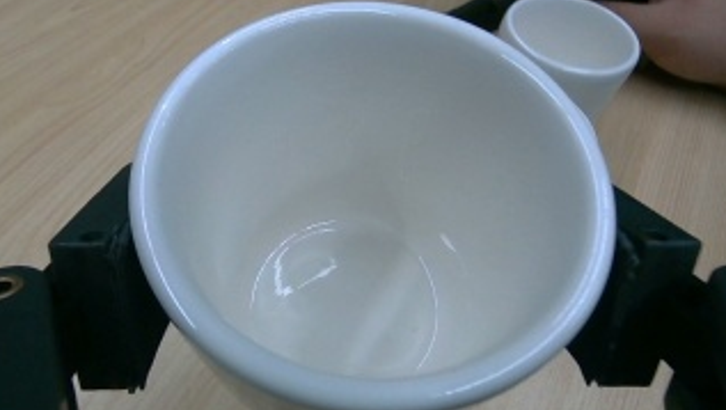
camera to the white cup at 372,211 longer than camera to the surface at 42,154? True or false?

False

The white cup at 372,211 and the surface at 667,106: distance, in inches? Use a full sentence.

distance from the white cup at 372,211 to the surface at 667,106 is roughly 11in

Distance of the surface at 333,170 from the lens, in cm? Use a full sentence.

From where the picture was taken, the surface at 333,170 is about 12cm away.

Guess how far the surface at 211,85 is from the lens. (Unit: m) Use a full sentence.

Relative to the camera, the surface at 211,85 sits at a depth of 0.09m.

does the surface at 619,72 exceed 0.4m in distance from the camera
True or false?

False

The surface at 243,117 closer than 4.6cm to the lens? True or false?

False

